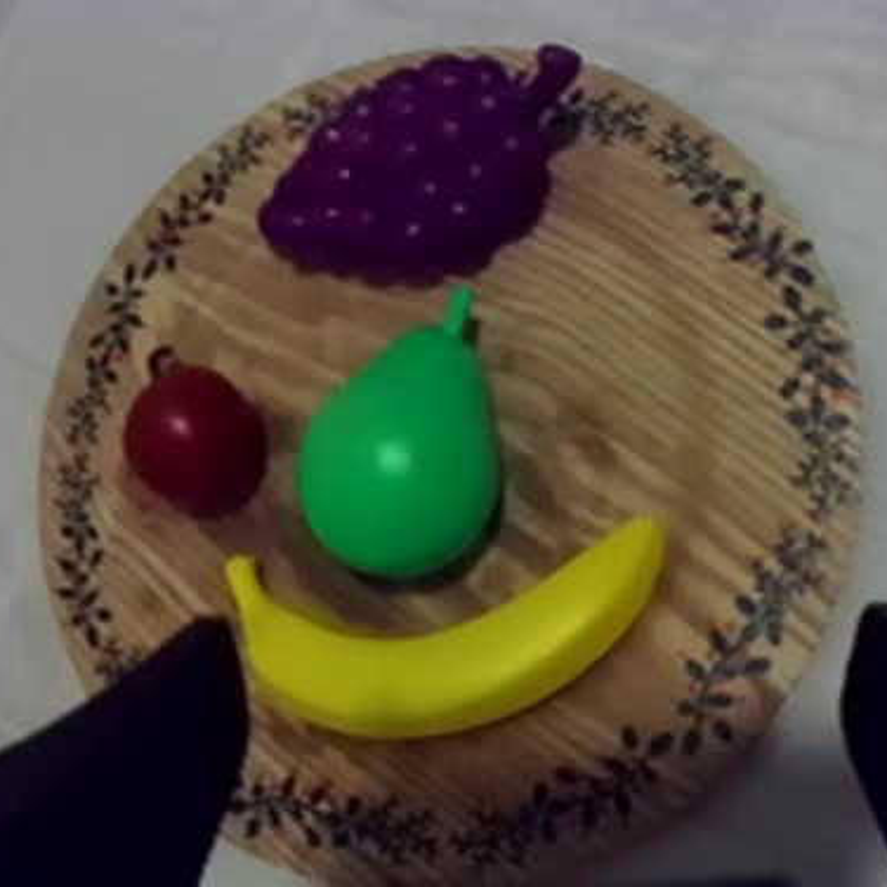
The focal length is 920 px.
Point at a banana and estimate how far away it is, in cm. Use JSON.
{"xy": [425, 685], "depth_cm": 27.6}
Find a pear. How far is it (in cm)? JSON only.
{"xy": [397, 463], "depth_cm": 27.3}
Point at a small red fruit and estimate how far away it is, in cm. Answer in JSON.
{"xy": [194, 425], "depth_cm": 30.8}
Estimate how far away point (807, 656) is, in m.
0.285
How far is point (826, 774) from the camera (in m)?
0.282
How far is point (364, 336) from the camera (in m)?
0.352
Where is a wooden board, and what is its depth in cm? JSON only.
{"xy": [666, 355], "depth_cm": 32.3}
